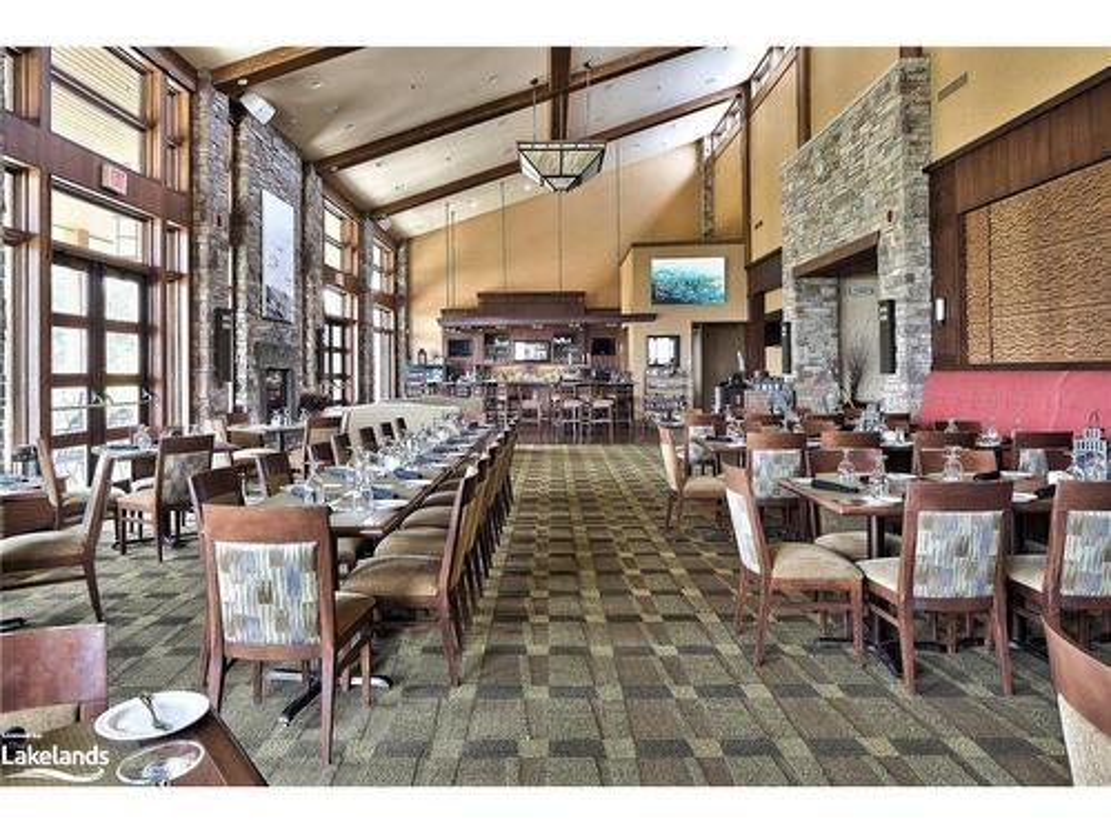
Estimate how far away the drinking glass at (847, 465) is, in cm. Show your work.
Opposite edges: (844, 448), (850, 486)
Actual span ≈ 20.7 cm
Span in pixels = √((850 - 844)² + (486 - 448)²) = 38 px
Focal length ≈ 800 px
Distance = focal length × actual span / span in pixels = 800 × 20.7 / 38 = 435.8 cm
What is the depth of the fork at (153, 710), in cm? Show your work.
Opposite edges: (145, 693), (163, 730)
Actual span ≈ 6.5 cm
Span in pixels = √((163 - 145)² + (730 - 693)²) = 41 px
Distance = focal length × actual span / span in pixels = 800 × 6.5 / 41 = 126.8 cm
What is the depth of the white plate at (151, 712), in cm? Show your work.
Opposite edges: (92, 726), (211, 705)
Actual span ≈ 19.2 cm
Span in pixels = √((211 - 92)² + (726 - 705)²) = 121 px
Distance = focal length × actual span / span in pixels = 800 × 19.2 / 121 = 126.9 cm
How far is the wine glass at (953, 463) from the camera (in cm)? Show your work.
Opposite edges: (953, 446), (953, 480)
Actual span ≈ 17.2 cm
Span in pixels = 480 - 446 = 34 px
Distance = focal length × actual span / span in pixels = 800 × 17.2 / 34 = 404.7 cm
